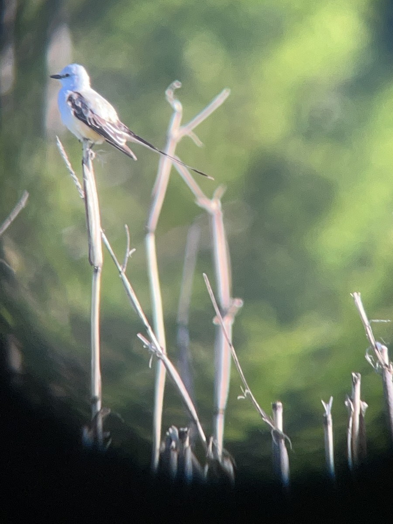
From the image, the width of the scissor-tailed flycatcher is estimated at 64 millimeters.
The z-distance from the camera to the dry plant stem near (151, 243) is 1199 millimeters.
The scissor-tailed flycatcher appears at a camera distance of 1197 millimeters.
distance from the dry plant stem near (151, 243) to the scissor-tailed flycatcher near (96, 114) is roughly 189 millimeters
